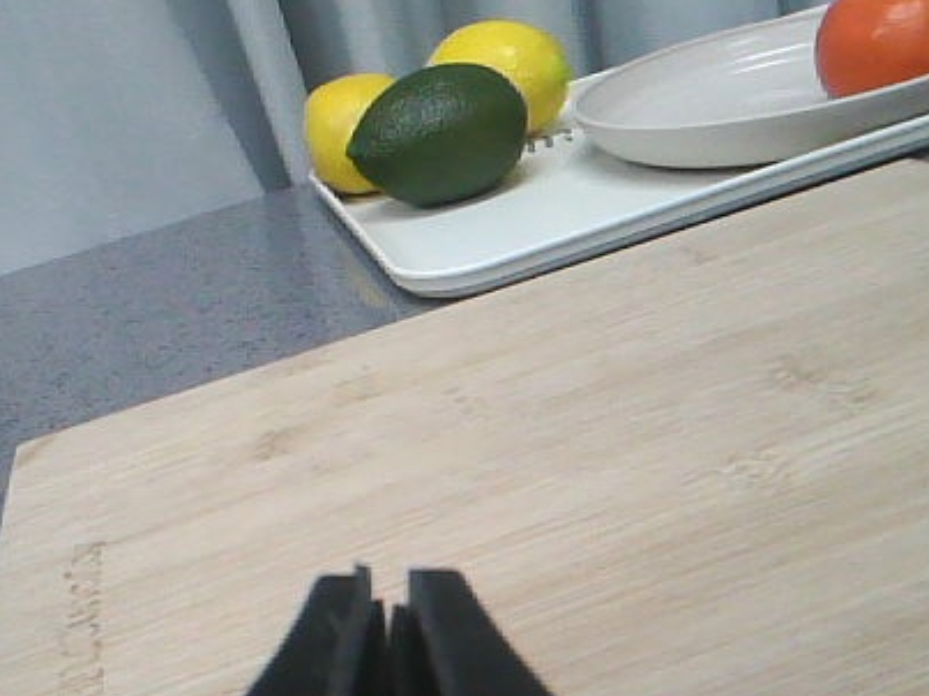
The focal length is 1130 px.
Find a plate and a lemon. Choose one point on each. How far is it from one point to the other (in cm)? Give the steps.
Plate: pixel (736, 97), depth ≈ 59.9 cm
Lemon: pixel (335, 104), depth ≈ 58.2 cm
Gap across the image ≈ 21.1 cm
Depth gap = 59.9 - 58.2 = 1.7 cm
Total distance = √(gap across the image² + depth gap²) = √(21.1² + 1.7²) = 21.2 cm
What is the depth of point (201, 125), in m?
0.666
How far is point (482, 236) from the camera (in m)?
0.493
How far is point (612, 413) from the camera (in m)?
0.291
